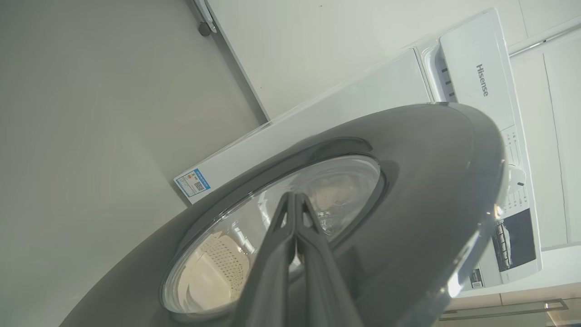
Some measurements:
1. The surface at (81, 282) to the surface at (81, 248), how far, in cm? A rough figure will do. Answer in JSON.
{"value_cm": 7}
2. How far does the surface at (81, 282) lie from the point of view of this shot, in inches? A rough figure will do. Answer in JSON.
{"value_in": 16}
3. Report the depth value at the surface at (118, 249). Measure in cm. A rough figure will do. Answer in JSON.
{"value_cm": 49}
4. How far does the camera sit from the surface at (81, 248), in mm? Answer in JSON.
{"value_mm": 426}
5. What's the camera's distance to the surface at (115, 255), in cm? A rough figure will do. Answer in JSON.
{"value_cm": 48}
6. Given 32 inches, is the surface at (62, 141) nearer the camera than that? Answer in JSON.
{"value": true}
